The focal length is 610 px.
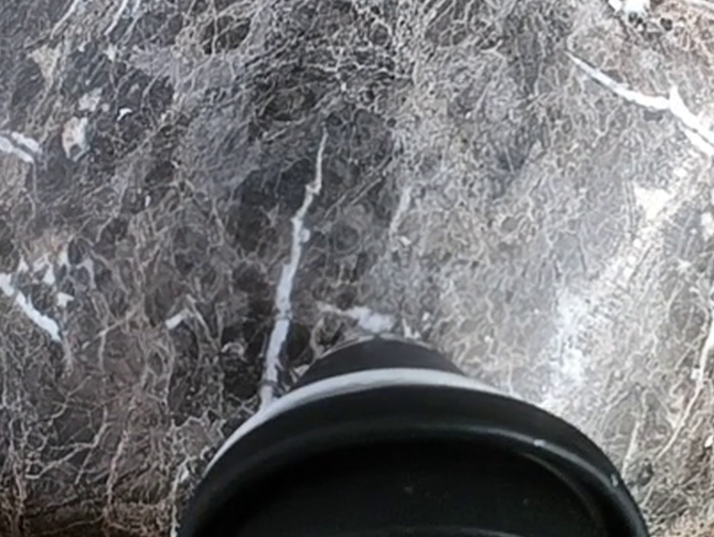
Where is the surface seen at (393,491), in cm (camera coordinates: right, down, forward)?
(0.5, 2.9, 7.7)

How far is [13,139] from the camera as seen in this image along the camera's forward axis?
0.718ft

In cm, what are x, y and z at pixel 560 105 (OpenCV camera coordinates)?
(7.5, -6.1, 21.3)

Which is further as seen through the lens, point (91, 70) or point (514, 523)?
point (91, 70)

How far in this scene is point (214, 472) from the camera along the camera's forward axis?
0.089m

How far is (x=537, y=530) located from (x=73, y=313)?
0.204 metres

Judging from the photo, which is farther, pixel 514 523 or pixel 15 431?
pixel 15 431

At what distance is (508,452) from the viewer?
0.269 ft

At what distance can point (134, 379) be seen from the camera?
0.226 m

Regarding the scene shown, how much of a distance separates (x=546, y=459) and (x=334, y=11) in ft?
0.598

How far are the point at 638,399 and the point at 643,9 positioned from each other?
0.513ft

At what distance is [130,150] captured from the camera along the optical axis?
21.8 centimetres

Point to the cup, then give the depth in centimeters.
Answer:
(368, 388), 8.8 centimeters

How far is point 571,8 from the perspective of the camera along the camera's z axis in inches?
8.24

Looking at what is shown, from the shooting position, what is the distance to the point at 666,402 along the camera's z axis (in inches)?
8.72

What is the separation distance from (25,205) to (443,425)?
0.207 metres

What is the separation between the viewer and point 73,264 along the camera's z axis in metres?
0.222
